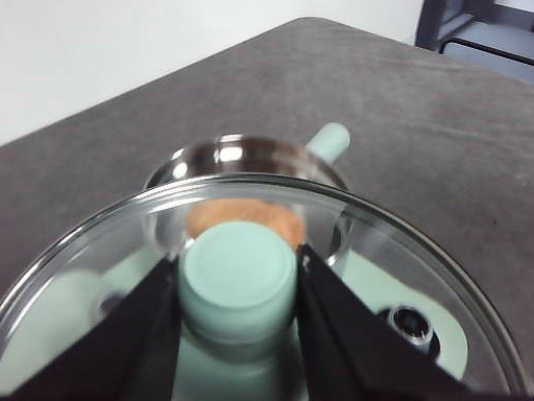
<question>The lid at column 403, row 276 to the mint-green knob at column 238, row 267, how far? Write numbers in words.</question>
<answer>nine centimetres</answer>
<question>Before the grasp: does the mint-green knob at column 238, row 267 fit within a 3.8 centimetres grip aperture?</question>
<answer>yes</answer>
